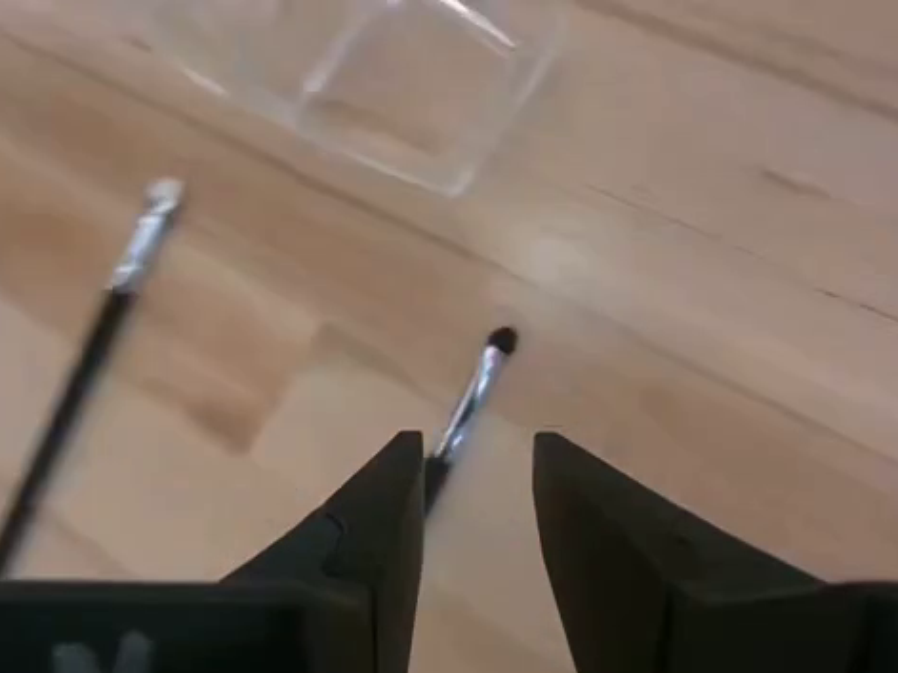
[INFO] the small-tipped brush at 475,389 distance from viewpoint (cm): 15.8
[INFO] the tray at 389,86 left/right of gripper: left
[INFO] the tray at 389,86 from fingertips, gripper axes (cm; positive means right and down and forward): -1.9, -6.3, 9.7
